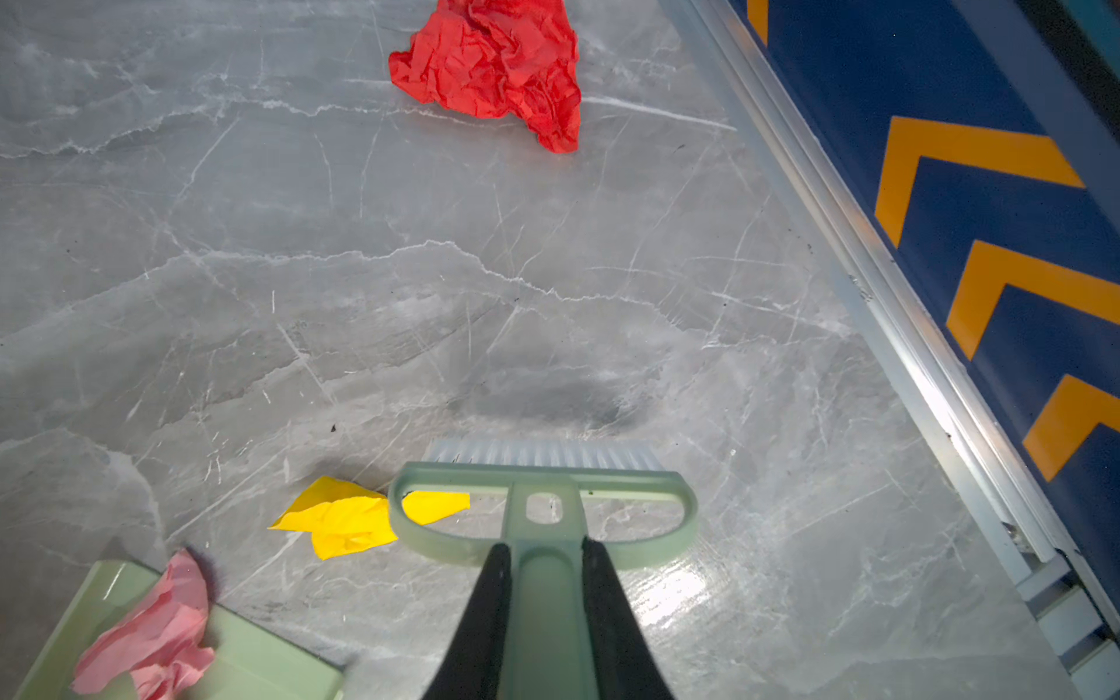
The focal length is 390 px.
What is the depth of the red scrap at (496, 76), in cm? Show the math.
Actual size: about 10.2 cm
Edge pixels: (391, 76), (576, 76)
Size in pixels = 576 - 391 = 185 px
Distance from the camera = focal length * actual size / size in pixels = 390 * 10.2 / 185 = 21.5 cm
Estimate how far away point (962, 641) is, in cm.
19.7
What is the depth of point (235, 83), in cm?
23.0
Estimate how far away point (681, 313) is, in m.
0.217
